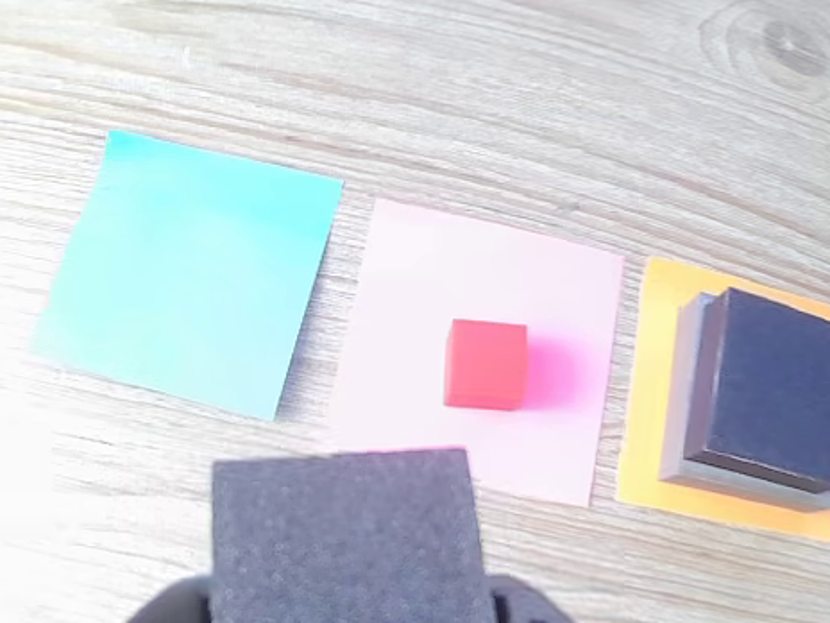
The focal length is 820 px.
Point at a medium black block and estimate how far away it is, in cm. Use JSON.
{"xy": [775, 387], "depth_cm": 27.3}
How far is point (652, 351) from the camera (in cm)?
32.3
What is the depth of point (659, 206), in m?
0.341
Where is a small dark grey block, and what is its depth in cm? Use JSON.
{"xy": [346, 595], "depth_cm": 11.0}
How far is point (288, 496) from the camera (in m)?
0.119
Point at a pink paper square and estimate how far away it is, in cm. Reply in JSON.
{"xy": [405, 298], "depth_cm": 32.8}
